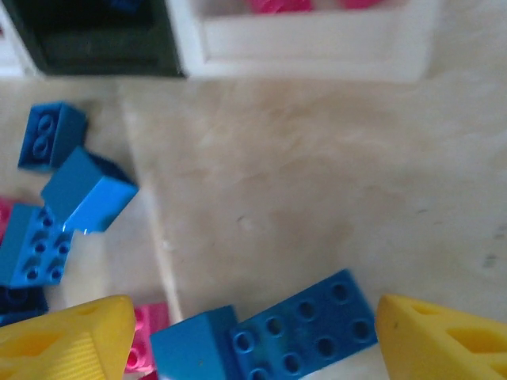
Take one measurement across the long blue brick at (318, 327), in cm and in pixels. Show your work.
Real size ≈ 6.3 cm
Edges: (239, 367), (367, 303)
Size in pixels = sqrt((367 - 239)^2 + (367 - 303)^2) = 143 px
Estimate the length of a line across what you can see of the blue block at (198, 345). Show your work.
Real size ≈ 3.7 cm
Edges: (152, 349), (232, 343)
Size in pixels = sqrt((232 - 152)^2 + (349 - 343)^2) = 80 px
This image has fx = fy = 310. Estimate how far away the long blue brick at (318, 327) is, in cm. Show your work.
Depth = focal length * real size / size in pixels = 310 * 6.3 / 143 = 13.7 cm
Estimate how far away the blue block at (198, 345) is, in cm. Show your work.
Depth = focal length * real size / size in pixels = 310 * 3.7 / 80 = 14.3 cm
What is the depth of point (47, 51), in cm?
20.3
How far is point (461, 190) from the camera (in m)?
0.144
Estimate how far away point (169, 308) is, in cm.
17.7
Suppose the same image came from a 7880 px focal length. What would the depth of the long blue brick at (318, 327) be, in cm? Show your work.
Depth = focal length * real size / size in pixels = 7880 * 6.3 / 143 = 347.2 cm
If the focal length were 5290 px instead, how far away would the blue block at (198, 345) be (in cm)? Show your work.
Depth = focal length * real size / size in pixels = 5290 * 3.7 / 80 = 244.7 cm
